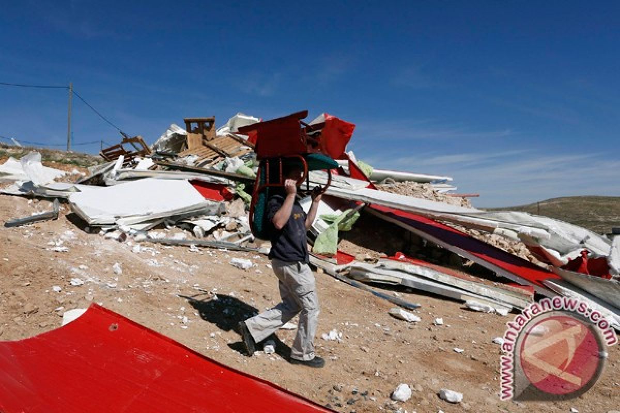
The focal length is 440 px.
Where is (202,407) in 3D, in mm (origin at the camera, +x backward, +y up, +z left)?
(-2285, -1048, 562)

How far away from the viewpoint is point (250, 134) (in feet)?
25.2

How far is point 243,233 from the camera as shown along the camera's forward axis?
6723 mm

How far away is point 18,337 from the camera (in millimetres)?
3006

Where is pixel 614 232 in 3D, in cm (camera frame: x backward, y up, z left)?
(-689, -41, -478)

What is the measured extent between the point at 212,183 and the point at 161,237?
192 centimetres

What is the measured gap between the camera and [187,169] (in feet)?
27.2

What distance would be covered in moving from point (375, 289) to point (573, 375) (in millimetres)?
2435

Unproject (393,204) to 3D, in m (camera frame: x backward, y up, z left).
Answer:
(-6.87, 0.03, -1.31)

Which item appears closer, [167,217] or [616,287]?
[616,287]

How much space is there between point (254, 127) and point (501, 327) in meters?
3.52

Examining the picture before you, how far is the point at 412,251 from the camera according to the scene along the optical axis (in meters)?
7.21

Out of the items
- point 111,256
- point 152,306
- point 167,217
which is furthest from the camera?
point 167,217

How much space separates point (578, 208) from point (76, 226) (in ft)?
76.1

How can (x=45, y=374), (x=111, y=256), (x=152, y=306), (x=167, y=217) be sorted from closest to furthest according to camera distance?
(x=45, y=374) → (x=152, y=306) → (x=111, y=256) → (x=167, y=217)

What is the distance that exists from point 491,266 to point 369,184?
9.63 ft

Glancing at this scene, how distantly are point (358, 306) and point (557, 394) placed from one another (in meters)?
2.06

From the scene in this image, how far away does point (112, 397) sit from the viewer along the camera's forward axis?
2.29 metres

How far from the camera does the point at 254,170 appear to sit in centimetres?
839

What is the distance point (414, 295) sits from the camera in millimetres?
5621

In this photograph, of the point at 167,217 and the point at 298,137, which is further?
the point at 167,217

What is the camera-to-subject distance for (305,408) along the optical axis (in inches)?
91.4

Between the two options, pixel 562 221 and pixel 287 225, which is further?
pixel 562 221
